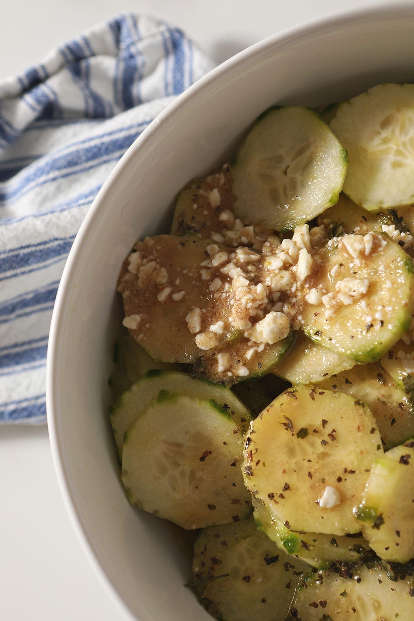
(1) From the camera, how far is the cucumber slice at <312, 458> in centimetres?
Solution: Approximately 25.9cm.
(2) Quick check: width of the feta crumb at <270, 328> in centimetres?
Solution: Approximately 0.9cm.
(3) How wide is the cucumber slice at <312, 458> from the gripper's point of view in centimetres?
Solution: Approximately 4.5cm.
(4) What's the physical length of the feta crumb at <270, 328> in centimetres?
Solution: Approximately 1.5cm.
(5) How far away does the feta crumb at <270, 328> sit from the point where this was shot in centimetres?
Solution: Approximately 26.1cm.
